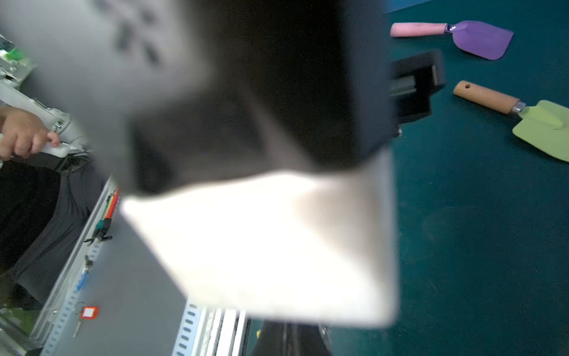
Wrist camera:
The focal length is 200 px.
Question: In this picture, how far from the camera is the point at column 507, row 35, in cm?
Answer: 35.0 cm

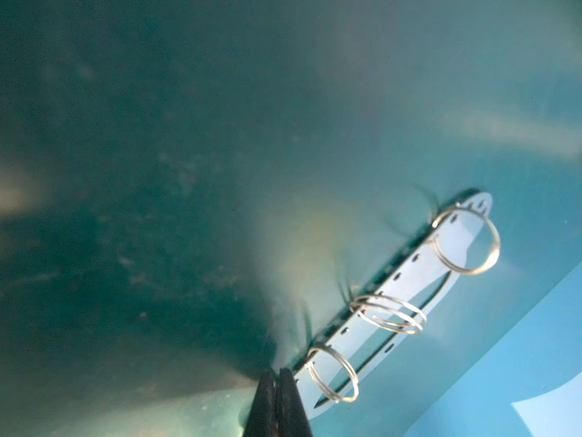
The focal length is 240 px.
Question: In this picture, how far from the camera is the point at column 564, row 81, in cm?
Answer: 9.8 cm

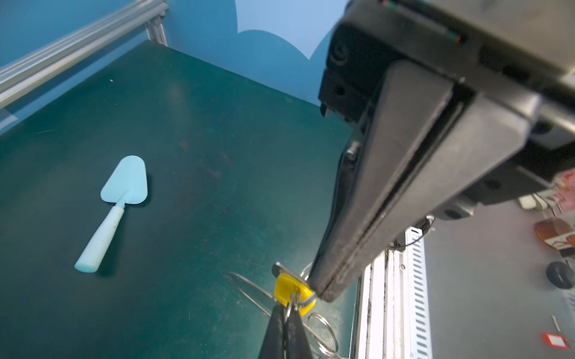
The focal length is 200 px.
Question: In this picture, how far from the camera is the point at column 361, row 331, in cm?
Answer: 33.9 cm

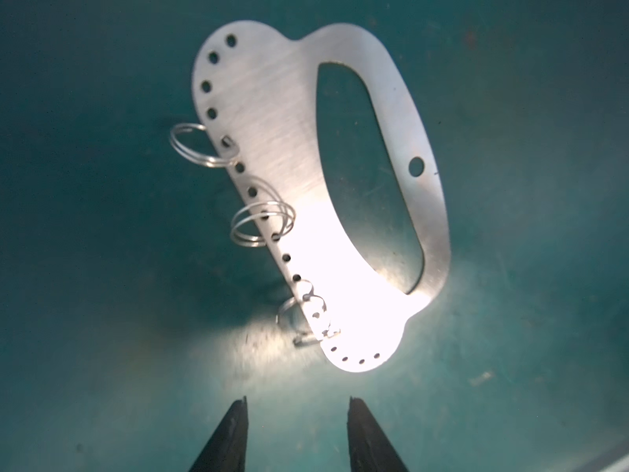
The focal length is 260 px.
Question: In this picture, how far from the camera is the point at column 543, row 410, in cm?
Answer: 17.6 cm

